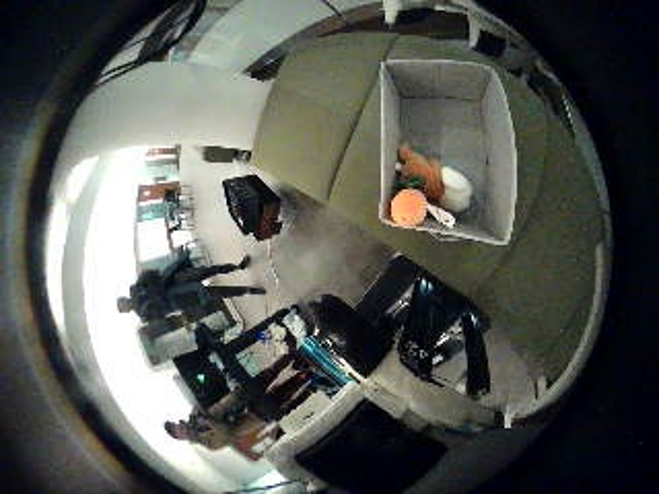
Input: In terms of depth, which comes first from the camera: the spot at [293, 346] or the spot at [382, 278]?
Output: spot at [382, 278]
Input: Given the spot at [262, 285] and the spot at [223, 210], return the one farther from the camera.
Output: spot at [223, 210]
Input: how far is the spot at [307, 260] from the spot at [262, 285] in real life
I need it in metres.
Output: 0.95
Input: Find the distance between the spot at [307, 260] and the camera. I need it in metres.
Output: 1.30
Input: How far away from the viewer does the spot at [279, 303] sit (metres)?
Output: 1.73
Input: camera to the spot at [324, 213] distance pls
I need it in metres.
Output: 1.10
